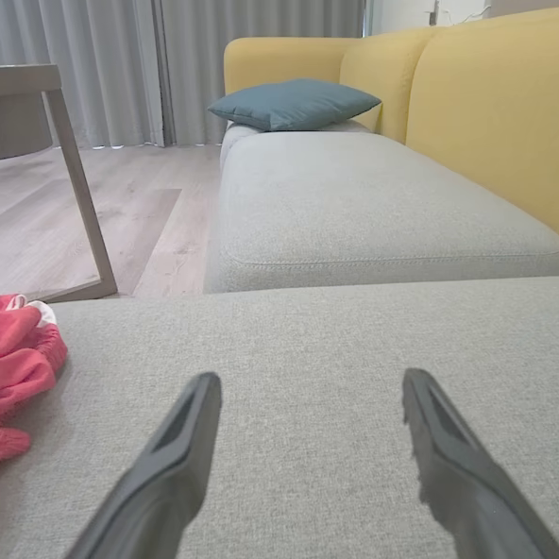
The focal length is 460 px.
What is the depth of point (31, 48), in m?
3.087
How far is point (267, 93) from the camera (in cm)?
168.4
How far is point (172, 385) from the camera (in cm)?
31.9
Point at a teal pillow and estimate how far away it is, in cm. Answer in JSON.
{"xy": [302, 104], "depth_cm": 160.5}
